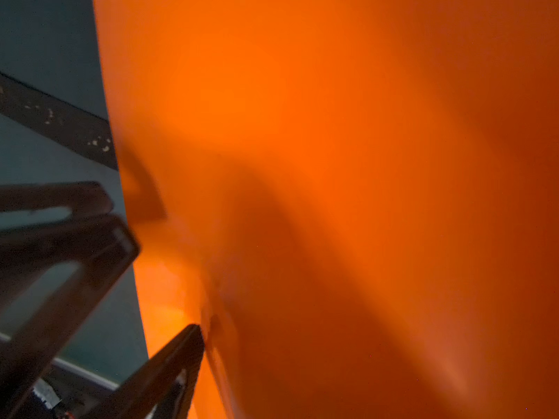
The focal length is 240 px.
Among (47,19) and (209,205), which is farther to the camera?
(47,19)

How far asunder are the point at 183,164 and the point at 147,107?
0.65 inches

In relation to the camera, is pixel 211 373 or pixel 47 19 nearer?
pixel 211 373

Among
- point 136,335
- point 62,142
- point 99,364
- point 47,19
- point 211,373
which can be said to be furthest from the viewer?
point 99,364

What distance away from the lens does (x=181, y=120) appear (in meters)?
0.064

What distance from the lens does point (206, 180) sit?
6.6 centimetres

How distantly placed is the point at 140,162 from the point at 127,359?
23.7 cm

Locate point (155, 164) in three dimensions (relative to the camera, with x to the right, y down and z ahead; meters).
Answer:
(-0.033, -0.012, 0.070)

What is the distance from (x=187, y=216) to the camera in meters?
0.071

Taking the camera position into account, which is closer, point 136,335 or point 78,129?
point 78,129

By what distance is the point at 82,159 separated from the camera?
17.9 cm

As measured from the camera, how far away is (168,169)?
68mm

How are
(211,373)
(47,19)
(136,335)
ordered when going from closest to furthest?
1. (211,373)
2. (47,19)
3. (136,335)

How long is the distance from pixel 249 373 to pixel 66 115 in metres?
0.190

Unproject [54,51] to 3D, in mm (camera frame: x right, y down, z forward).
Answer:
(-135, -90, 161)

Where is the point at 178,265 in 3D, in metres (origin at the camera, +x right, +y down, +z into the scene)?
(-0.031, 0.017, 0.080)

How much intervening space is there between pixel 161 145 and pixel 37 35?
0.169 m

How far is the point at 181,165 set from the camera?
67 millimetres

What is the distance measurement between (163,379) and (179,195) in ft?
0.154

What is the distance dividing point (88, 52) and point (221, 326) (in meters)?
0.168

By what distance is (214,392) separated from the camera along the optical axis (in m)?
0.086

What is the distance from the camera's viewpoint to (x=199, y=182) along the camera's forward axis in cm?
6.7

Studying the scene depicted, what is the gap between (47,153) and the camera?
0.190 m
